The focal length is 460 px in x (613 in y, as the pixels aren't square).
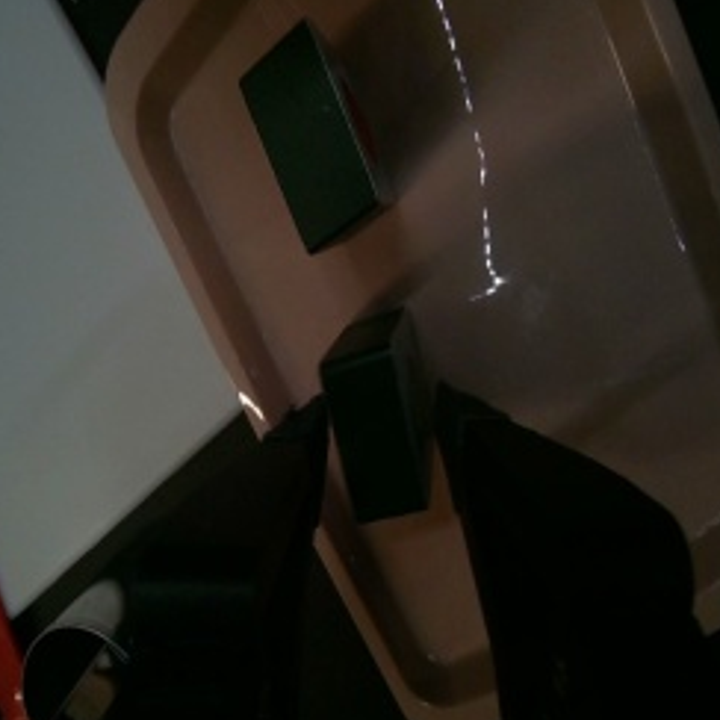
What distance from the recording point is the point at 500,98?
0.14 meters

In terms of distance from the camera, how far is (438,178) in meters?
0.14

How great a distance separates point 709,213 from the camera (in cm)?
12.8

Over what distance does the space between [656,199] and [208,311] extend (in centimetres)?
14.0

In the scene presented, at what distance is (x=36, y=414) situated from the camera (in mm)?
178

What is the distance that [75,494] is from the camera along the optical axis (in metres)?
0.18

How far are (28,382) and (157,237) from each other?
7.2 centimetres

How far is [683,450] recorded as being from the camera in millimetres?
146

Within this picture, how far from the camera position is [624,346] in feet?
0.47

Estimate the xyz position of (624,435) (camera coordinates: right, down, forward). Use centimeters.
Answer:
(8.5, 1.8, 14.7)

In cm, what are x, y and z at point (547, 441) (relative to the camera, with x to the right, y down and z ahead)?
(4.1, 1.3, 10.2)

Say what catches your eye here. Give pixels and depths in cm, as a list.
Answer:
- tray [568,219]: 13.9 cm

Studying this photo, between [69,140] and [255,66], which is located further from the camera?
[69,140]

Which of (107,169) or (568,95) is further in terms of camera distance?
(107,169)

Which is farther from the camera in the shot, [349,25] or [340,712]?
[340,712]

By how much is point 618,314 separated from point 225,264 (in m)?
0.13

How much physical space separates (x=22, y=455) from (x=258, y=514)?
15.3 centimetres

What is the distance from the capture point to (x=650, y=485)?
149 mm
